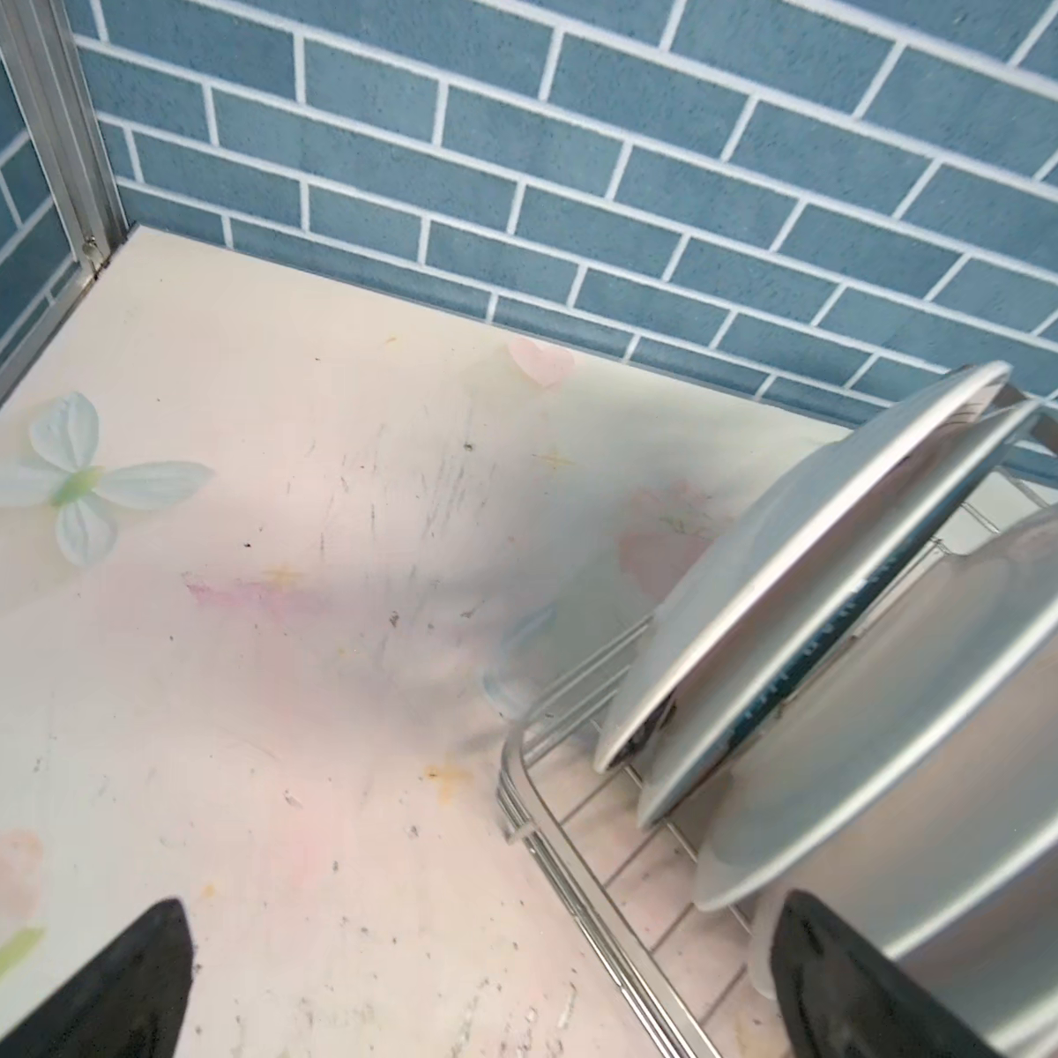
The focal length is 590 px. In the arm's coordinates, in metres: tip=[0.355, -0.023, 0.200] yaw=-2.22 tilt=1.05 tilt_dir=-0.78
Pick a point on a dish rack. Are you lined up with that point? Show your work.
Dish rack: pixel (621, 872)
Going straight down, the gripper lands at: (370, 962)
Error right in the image ≈ 0.116 m
Error up in the image ≈ 0.034 m
Image right, in the arm's axes = (cos(yaw), sin(yaw)) = (cos(-2.22), sin(-2.22)) = (-0.605, -0.797)
Image up, in the arm's axes = (-sin(yaw), cos(yaw)) = (0.797, -0.605)
Move = error right * image right + error up * image up = 0.116 * (-0.605, -0.797) + 0.034 * (0.797, -0.605) = (-0.043, -0.113) m
New position = tip + move = (0.355, -0.023) + (-0.043, -0.113) = (0.312, -0.136) m
Distance to move = sqrt((-0.043)^2 + (-0.113)^2) = 0.121 m
Lined up (within 0.02 m)? 0.121 >= 0.02, so no
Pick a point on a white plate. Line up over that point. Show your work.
White plate: pixel (986, 604)
Going straight down, the gripper lands at: (370, 962)
Error right in the image ≈ 0.151 m
Error up in the image ≈ 0.076 m
Image right, in the arm's axes = (cos(yaw), sin(yaw)) = (cos(-2.22), sin(-2.22)) = (-0.605, -0.797)
Image up, in the arm's axes = (-sin(yaw), cos(yaw)) = (0.797, -0.605)
Move = error right * image right + error up * image up = 0.151 * (-0.605, -0.797) + 0.076 * (0.797, -0.605) = (-0.031, -0.166) m
New position = tip + move = (0.355, -0.023) + (-0.031, -0.166) = (0.324, -0.189) m
Distance to move = sqrt((-0.031)^2 + (-0.166)^2) = 0.169 m
Lined up before the move (within 0.02 m)? 0.169 >= 0.02, so no
